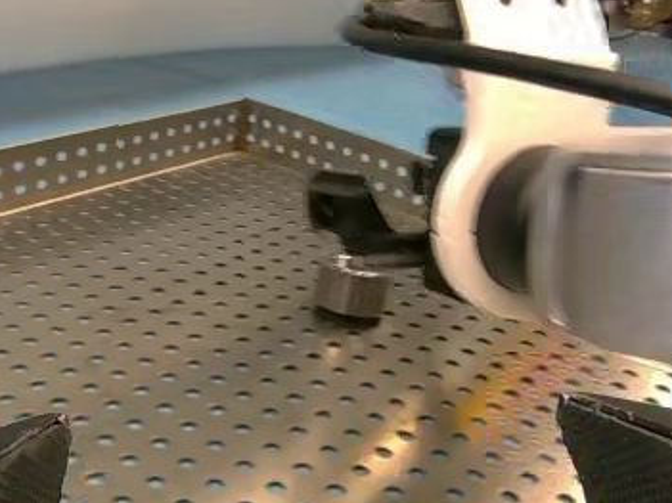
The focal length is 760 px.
How far does pixel (154, 391) lie from the point of view of this shot? Reply in plain English.
Somewhere near 0.316m.
Give me the range from the camera to pixel (450, 400). Reply in plain English.
0.337m from the camera.
Am I right that pixel (351, 370) is closer to the camera than pixel (458, 65), or not?
no
